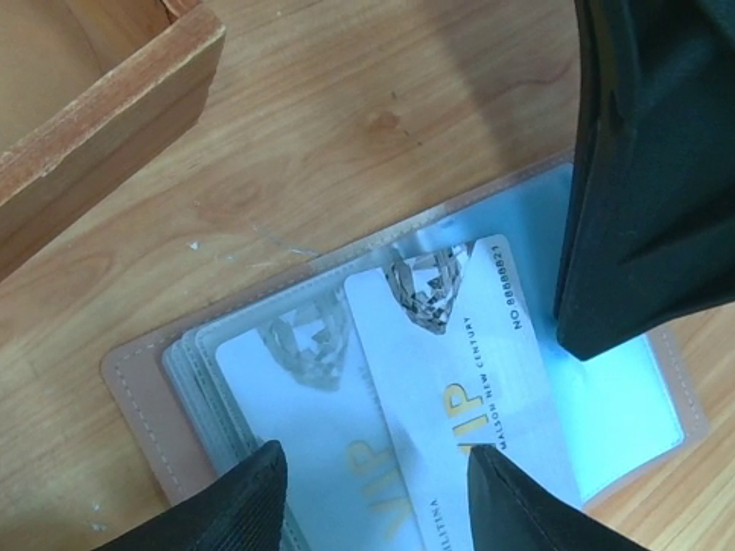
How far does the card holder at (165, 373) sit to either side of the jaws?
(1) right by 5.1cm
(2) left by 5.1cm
(2) left by 5.1cm
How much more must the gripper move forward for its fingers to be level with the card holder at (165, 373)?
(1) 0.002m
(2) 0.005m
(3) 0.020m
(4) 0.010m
(3) 0.020m
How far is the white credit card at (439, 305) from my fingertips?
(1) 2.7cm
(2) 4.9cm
(2) 4.9cm
